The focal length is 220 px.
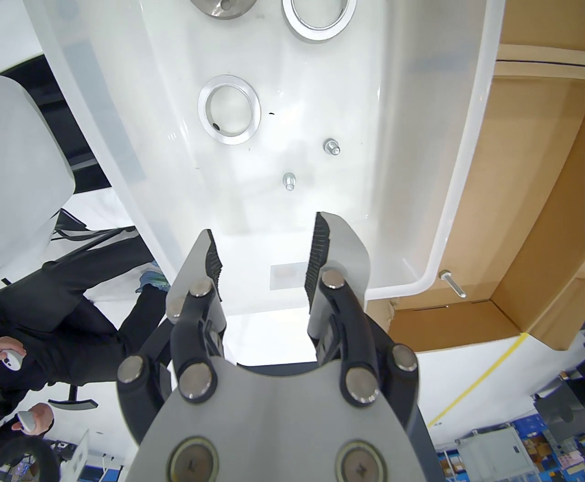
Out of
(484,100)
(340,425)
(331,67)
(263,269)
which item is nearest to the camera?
(340,425)

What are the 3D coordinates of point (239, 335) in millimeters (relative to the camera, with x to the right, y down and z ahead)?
(-70, 177, 377)

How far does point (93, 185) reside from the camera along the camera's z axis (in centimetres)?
57.1

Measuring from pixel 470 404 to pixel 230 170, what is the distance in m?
4.490

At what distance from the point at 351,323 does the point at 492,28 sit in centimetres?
13.7

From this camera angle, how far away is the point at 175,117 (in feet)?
0.601

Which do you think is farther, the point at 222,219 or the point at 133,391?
the point at 222,219

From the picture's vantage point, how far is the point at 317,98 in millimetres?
175

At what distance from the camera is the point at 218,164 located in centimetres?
20.6

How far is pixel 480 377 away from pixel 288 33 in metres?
3.549

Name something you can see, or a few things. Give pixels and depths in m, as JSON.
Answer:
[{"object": "long bolt", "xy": [453, 283], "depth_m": 0.271}]

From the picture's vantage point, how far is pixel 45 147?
224 millimetres

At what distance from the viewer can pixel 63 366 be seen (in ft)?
2.478

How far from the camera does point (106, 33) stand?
0.384 feet

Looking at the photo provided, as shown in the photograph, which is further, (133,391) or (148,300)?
(148,300)

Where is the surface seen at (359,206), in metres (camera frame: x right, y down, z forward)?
(0.085, -0.028, 0.232)

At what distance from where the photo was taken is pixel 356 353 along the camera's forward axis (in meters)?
0.063

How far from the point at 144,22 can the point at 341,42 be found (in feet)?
0.470
